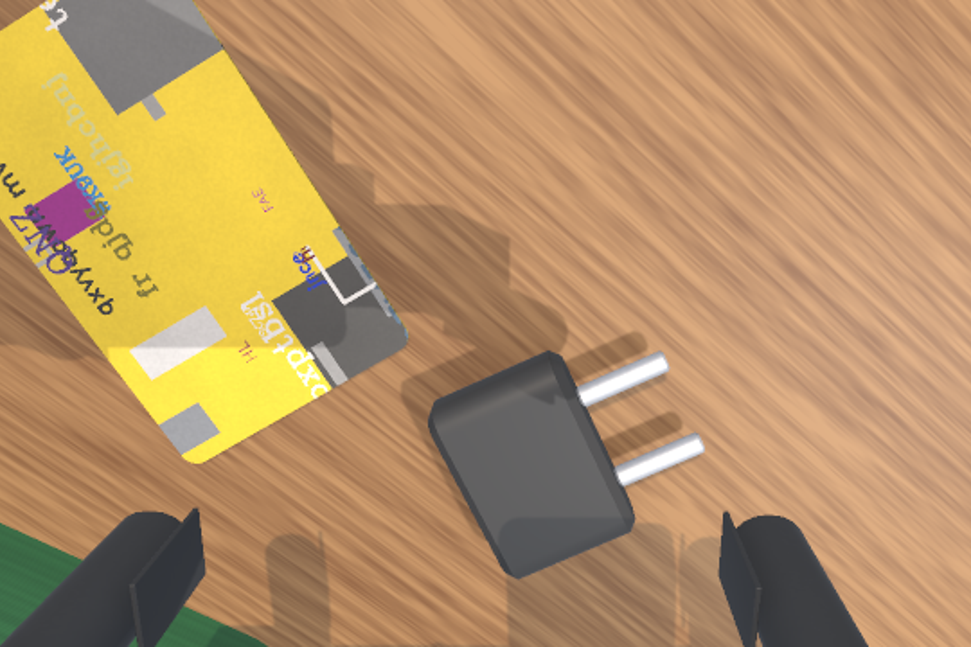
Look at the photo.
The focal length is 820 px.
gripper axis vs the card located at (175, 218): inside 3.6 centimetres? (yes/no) No
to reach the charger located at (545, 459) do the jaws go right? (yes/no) Yes
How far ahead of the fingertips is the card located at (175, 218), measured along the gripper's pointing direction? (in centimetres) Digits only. 5.1
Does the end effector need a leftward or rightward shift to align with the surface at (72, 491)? left
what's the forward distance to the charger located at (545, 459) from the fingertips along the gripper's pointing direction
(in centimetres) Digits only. 3.9
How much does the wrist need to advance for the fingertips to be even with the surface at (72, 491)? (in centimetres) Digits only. 5.1
